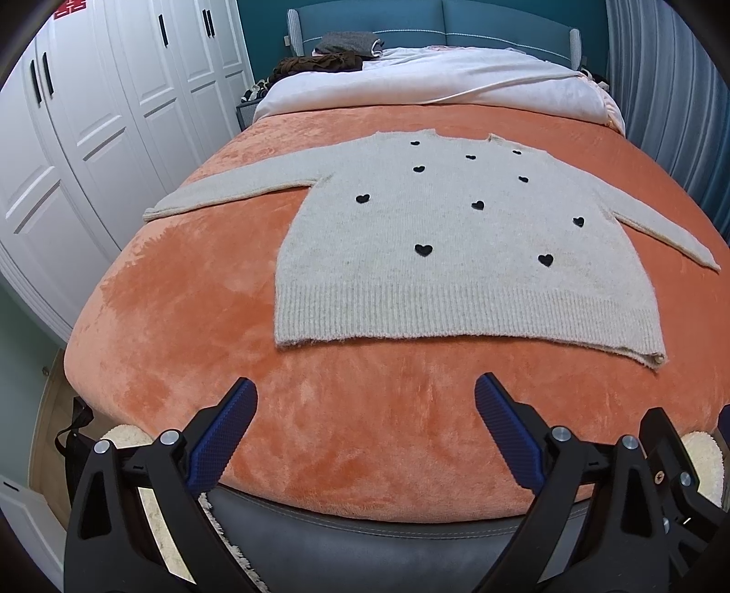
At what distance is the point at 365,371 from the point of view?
22.9cm

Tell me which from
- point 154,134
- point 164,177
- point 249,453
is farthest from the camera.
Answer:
point 164,177

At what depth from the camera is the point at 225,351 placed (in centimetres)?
25.3

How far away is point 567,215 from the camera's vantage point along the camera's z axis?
0.320m

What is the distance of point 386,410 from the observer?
0.678 ft

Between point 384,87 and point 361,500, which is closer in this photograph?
point 361,500

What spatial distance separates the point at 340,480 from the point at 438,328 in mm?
148

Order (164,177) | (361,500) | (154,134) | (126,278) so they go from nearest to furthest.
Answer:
(361,500) < (126,278) < (154,134) < (164,177)

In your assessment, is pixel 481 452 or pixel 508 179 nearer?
pixel 481 452

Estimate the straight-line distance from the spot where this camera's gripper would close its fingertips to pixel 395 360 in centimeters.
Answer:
10.3

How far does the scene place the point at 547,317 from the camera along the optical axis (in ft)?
0.742

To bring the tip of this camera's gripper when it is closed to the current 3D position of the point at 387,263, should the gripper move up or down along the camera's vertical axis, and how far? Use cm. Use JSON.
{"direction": "up", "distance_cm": 6.8}

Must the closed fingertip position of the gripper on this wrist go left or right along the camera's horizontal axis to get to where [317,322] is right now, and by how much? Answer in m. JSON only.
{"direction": "left", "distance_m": 0.043}

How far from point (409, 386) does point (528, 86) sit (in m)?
1.266

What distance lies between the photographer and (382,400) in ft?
0.694

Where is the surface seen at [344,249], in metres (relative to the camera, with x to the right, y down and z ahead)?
(-0.023, -0.051, 0.308)

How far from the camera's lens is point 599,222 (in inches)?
12.04

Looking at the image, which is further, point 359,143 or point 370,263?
point 359,143

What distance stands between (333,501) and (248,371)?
0.452 ft

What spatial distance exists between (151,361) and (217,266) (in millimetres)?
155

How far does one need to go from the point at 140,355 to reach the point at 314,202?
30.9 centimetres

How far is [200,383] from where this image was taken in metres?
0.226

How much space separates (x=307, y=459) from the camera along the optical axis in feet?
0.615

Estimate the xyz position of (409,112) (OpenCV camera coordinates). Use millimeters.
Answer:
(134, -561, 724)

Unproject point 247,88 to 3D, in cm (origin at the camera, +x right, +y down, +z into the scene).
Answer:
(-89.3, -157.3, 156.5)

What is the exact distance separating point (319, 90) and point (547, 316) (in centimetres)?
101.2

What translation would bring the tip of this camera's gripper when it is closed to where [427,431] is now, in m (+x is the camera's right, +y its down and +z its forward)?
(0.047, 0.068, 0.061)
